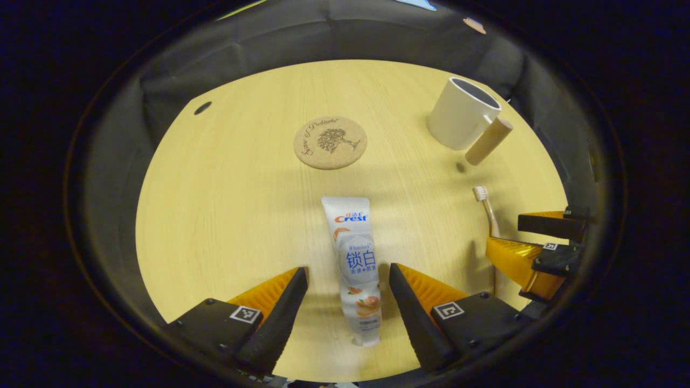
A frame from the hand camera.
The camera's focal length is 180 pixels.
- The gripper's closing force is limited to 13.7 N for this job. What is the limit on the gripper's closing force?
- The closing force is limited to 13.7 N.
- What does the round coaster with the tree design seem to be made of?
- It seems to be made of cork.
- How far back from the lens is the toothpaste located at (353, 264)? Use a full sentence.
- The image puts the toothpaste located at (353, 264) at a depth of 12.8 cm.
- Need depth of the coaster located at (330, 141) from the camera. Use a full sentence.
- The estimated depth of the coaster located at (330, 141) from the camera is 19.2 cm.
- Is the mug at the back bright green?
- No, it's white.
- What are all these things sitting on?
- A light wood-look tabletop.
